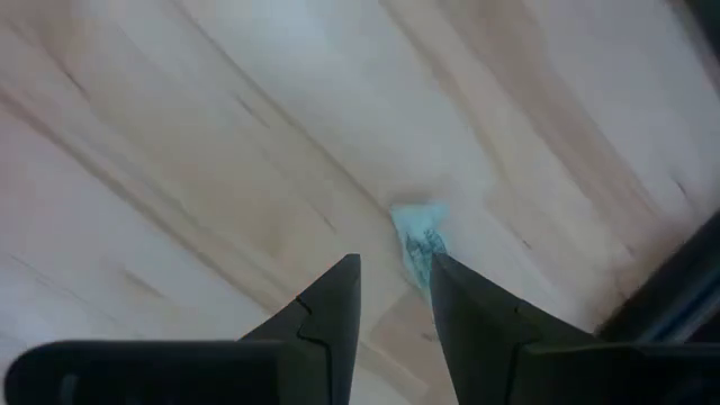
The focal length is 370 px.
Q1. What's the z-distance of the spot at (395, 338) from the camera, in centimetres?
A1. Close to 18.9 centimetres.

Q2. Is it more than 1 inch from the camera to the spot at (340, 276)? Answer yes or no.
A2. Yes.

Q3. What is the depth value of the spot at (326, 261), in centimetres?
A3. 17.2 centimetres from the camera.

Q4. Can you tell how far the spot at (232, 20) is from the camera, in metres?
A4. About 0.143 metres.

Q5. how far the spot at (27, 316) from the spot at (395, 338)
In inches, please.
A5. Around 6.5 inches, point to point.

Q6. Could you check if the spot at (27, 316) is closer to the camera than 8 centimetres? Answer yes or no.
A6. No.

